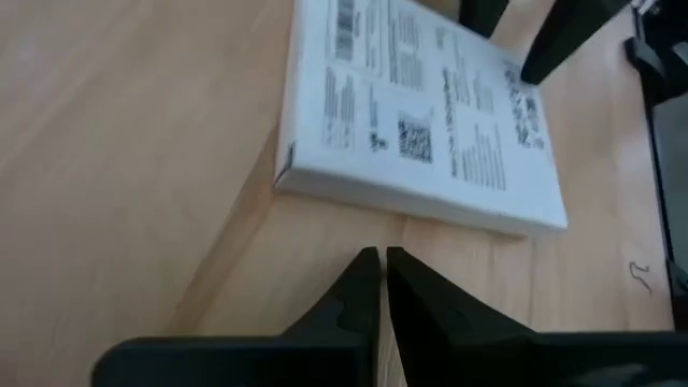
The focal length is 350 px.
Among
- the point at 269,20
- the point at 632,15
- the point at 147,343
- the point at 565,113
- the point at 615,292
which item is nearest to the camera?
the point at 147,343

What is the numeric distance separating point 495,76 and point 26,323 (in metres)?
0.155

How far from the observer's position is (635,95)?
0.228 m

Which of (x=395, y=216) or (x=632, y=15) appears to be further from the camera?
(x=632, y=15)

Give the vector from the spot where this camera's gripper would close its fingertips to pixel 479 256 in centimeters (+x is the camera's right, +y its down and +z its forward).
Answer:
(3.7, 0.2, 1.3)

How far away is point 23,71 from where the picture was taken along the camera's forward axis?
0.255ft

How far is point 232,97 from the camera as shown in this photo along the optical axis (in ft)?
0.318

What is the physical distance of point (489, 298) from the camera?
0.392 feet

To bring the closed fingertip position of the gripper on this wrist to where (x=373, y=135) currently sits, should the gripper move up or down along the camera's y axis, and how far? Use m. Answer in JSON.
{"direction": "up", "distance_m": 0.037}

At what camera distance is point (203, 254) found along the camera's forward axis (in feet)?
0.271

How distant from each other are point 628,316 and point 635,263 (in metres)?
0.029

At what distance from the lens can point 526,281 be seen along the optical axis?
5.10 inches

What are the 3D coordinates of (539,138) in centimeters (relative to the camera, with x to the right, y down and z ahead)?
(7.5, -2.3, 13.4)

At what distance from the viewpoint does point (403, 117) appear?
107 millimetres

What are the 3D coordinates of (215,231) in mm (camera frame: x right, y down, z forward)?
(-32, 8, 85)

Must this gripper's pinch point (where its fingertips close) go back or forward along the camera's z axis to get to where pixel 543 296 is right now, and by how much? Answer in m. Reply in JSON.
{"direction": "forward", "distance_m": 0.022}

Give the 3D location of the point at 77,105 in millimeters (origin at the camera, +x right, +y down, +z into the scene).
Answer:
(-63, -21, 80)

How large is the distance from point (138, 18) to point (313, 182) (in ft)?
0.210

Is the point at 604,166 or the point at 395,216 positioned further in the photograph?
the point at 604,166

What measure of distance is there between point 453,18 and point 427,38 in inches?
1.75

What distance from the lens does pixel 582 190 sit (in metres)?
0.165

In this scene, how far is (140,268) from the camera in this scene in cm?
7.7

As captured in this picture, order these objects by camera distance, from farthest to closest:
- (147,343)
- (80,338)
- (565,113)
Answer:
(565,113)
(80,338)
(147,343)

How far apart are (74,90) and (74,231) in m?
0.034

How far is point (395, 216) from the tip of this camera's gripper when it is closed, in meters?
0.014

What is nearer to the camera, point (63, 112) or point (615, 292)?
point (63, 112)

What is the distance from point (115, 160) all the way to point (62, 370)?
0.145 feet
